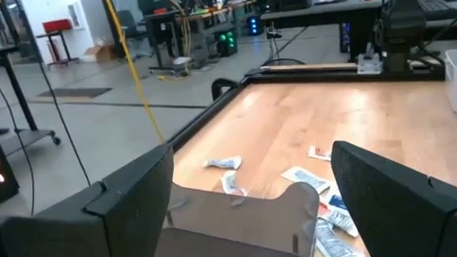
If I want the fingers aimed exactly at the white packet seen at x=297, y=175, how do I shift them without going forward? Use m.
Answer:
right 0.089 and down 0.172
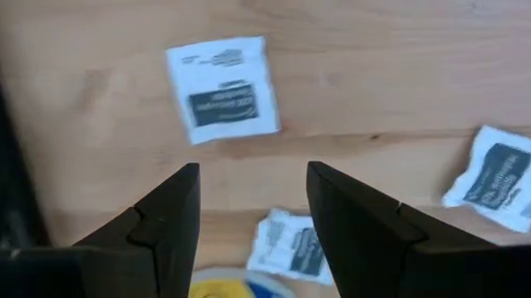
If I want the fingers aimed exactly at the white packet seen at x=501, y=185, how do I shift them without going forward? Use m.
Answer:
right 0.140 and down 0.041
